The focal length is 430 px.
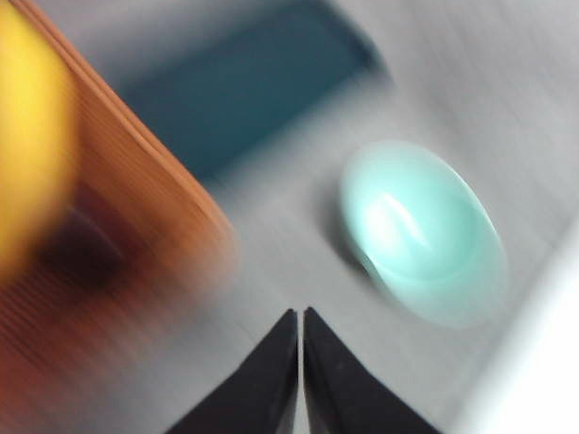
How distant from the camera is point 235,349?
1.151 feet

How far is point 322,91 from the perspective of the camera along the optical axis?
19.59 inches

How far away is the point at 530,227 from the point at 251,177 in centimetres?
30.0

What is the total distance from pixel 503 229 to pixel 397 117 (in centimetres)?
17.1

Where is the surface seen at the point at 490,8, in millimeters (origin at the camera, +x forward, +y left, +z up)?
(628, -296, 307)

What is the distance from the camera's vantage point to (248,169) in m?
0.432

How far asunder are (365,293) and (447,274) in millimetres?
87

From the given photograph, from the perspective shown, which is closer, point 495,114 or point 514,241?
point 514,241

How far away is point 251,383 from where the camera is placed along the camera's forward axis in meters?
0.083

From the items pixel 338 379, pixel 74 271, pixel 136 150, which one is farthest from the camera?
pixel 74 271

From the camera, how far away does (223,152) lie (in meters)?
0.436

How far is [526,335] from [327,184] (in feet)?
0.766

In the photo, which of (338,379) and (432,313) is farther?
(432,313)

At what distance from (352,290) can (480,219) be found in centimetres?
16.6

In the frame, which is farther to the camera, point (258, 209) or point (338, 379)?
point (258, 209)

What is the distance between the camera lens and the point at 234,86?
0.477 m

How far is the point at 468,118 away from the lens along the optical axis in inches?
20.41

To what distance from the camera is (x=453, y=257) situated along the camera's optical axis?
0.420 meters

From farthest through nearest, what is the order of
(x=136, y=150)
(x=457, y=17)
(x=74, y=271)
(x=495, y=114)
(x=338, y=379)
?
(x=457, y=17) → (x=495, y=114) → (x=74, y=271) → (x=136, y=150) → (x=338, y=379)

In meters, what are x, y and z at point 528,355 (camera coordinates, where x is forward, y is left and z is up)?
(0.382, -0.215, -0.125)

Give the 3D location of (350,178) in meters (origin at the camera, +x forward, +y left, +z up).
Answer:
(0.449, -0.064, 0.041)

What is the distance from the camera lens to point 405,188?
1.489 ft

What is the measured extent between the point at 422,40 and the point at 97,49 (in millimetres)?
400
